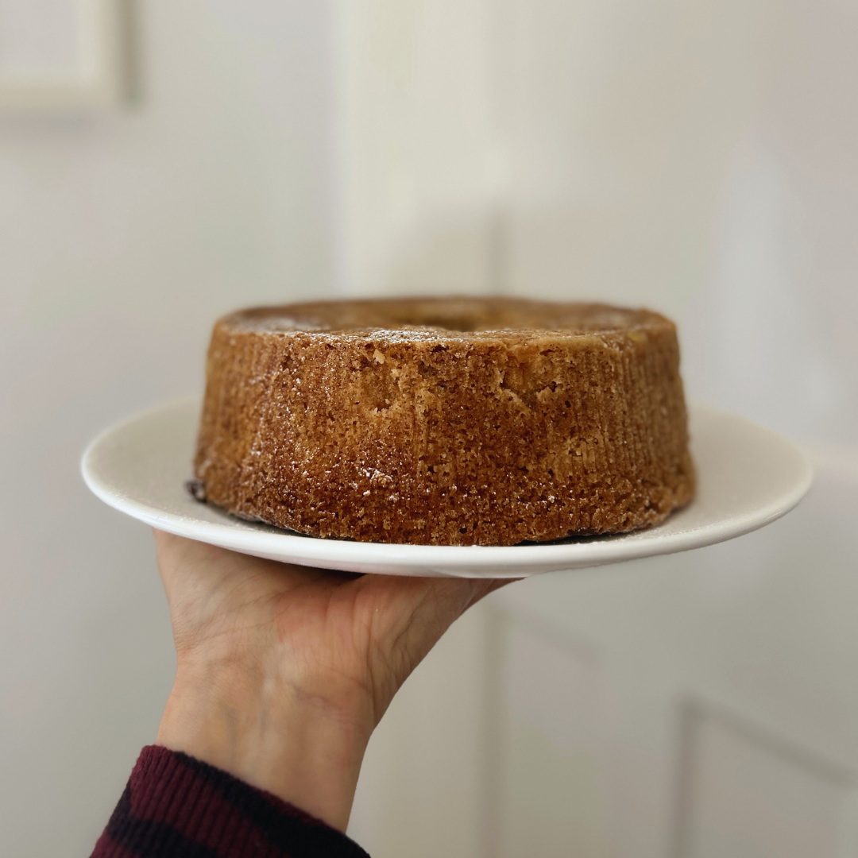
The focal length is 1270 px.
If I'm looking through this camera, how far away is the white ceramic plate located at [715, 511] in centimetres?
Answer: 46.3
From this vantage point, how far off is the cake located at [446, 421] in centimetres?
Answer: 43.5
how long is the thing, the white ceramic plate located at [715, 511]
I need it in centimetres.
Answer: 25.1
So how long's the cake located at [446, 421] in centimetres?
Answer: 17.0
